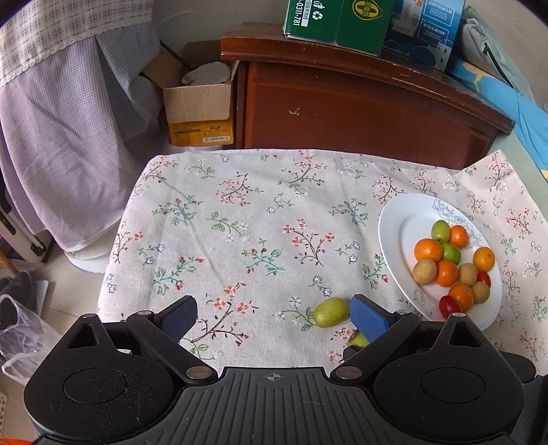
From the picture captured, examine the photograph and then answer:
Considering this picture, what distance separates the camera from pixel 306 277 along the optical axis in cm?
23.9

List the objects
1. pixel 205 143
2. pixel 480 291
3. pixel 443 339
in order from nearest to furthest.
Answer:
pixel 443 339
pixel 480 291
pixel 205 143

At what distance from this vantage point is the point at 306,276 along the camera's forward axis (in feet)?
0.785

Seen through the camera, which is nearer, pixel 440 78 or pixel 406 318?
pixel 406 318

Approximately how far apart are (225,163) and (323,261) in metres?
0.181

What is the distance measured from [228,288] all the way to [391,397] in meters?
0.190

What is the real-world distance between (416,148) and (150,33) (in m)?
0.547

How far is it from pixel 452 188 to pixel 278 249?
0.330m

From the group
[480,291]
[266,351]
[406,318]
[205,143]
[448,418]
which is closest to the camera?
[448,418]

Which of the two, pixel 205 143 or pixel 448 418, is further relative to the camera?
pixel 205 143

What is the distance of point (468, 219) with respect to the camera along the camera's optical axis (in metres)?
0.302

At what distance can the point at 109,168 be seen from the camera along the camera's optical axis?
1.238 ft

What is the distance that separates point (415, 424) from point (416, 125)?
0.392 m

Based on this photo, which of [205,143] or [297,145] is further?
[205,143]

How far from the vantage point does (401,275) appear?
0.232 meters

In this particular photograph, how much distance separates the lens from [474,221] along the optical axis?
31.2 cm

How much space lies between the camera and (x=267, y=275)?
0.236m

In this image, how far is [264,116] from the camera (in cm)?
30.8

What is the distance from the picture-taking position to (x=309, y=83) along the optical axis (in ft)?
0.885

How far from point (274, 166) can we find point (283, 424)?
1.042 ft

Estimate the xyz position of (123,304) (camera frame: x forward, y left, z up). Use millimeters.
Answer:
(193, 134, -61)

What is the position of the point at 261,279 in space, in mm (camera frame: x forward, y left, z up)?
(232, 12, -40)

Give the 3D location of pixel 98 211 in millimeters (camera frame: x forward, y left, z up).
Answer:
(423, 355, 51)
